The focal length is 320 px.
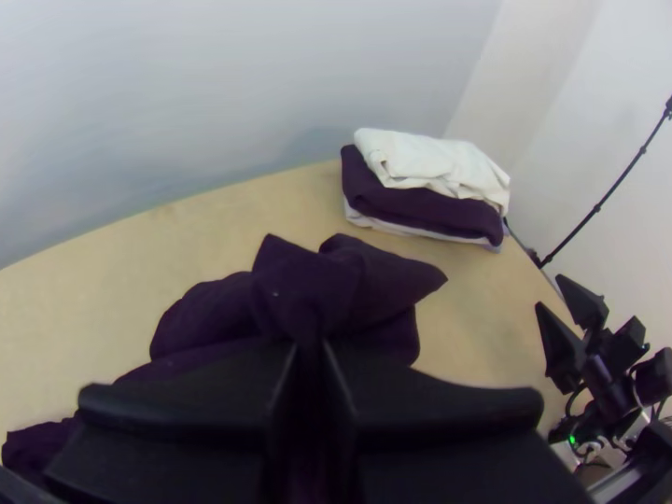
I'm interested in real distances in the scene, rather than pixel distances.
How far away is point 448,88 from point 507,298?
0.661m

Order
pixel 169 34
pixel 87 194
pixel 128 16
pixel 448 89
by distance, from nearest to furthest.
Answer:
pixel 128 16 < pixel 169 34 < pixel 87 194 < pixel 448 89

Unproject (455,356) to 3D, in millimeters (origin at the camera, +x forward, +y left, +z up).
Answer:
(435, -178, -151)

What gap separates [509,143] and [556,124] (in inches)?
14.92

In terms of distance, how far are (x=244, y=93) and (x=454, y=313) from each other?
1.746ft

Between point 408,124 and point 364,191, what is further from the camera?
point 408,124

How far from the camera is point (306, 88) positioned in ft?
1.980

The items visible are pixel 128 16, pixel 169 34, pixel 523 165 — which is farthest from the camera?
pixel 523 165

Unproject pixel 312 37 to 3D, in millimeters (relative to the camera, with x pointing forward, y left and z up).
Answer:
(513, 36, 407)

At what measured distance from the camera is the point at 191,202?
0.490m

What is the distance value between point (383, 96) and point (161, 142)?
1.756 feet

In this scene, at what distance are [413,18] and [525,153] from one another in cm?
140.9

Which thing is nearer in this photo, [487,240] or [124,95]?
[124,95]

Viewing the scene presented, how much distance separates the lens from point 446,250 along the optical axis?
0.559 meters

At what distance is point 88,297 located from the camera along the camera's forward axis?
0.346m

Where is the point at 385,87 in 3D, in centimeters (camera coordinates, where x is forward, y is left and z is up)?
(71.9, -13.0, 40.7)

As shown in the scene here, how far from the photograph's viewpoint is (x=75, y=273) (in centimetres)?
35.8

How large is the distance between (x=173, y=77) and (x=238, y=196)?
9.49 inches

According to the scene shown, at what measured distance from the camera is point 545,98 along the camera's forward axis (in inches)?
49.72

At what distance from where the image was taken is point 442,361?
1.396 feet

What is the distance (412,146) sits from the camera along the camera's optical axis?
51.5 cm

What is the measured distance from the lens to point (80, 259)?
375 millimetres

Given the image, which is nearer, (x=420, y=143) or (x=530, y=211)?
(x=420, y=143)
